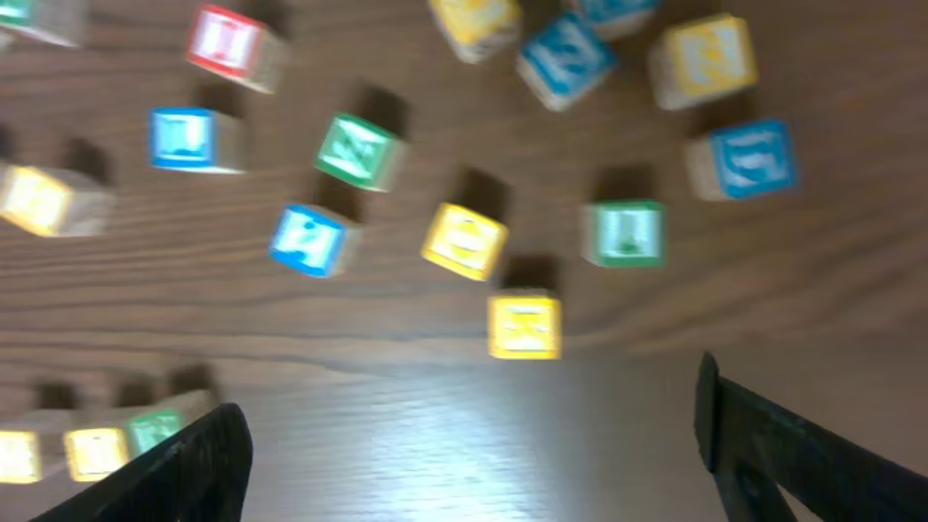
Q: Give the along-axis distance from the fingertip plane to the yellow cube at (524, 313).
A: about 0.13 m
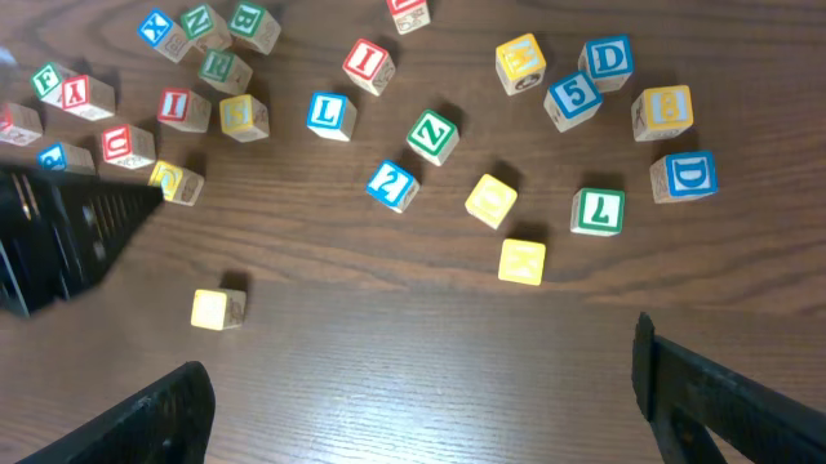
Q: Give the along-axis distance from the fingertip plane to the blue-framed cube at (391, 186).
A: about 0.24 m
